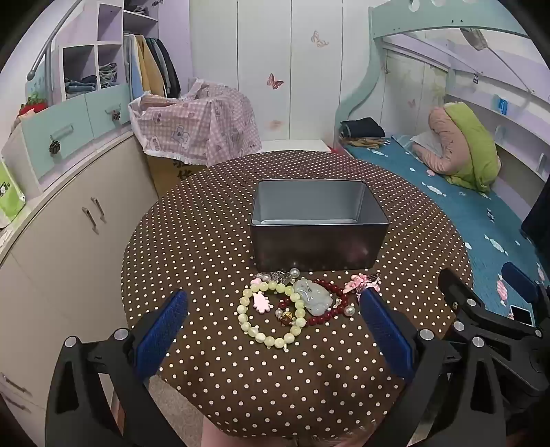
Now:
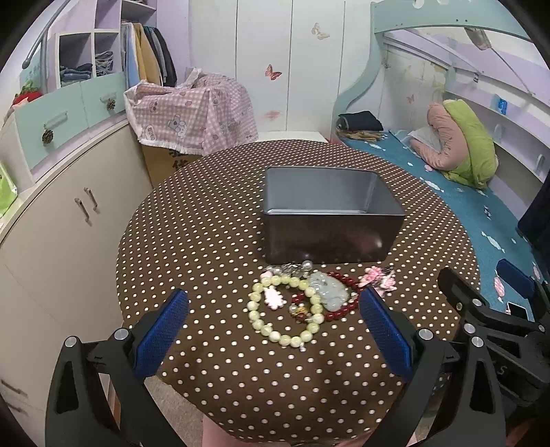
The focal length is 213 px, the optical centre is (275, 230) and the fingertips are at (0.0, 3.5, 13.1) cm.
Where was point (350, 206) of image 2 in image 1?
[340, 215]
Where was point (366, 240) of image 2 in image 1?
[352, 248]
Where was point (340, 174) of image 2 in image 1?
[330, 185]
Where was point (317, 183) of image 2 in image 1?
[307, 195]
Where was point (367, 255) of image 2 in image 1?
[353, 263]
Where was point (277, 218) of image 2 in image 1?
[265, 229]
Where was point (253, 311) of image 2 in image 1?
[242, 314]
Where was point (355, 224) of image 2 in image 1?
[342, 233]
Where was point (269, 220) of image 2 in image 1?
[257, 231]
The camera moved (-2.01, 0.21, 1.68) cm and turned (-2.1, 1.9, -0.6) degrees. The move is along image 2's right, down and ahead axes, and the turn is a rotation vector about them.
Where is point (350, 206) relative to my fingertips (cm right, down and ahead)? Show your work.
Match in image 1: (340, 215)
Lens distortion: too large to triangulate
Depth by eye: about 29.1 cm
Right of the camera: about 10.8 cm
Down from the camera: about -3.5 cm
Offset = (right, down, depth) - fingertips = (10.8, -3.5, 29.1) - (0.0, 3.5, 13.1) = (10.8, -7.0, 16.0) cm
Is that point where the fingertips would close? no
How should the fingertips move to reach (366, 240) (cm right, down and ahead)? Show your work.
Match in image 1: (352, 248)
Lens distortion: too large to triangulate
Depth by eye: about 20.6 cm
Right of the camera: about 9.4 cm
Down from the camera: about 1.0 cm
Offset = (right, down, depth) - fingertips = (9.4, 1.0, 20.6) - (0.0, 3.5, 13.1) = (9.4, -2.5, 7.5) cm
Is that point where the fingertips would close? no
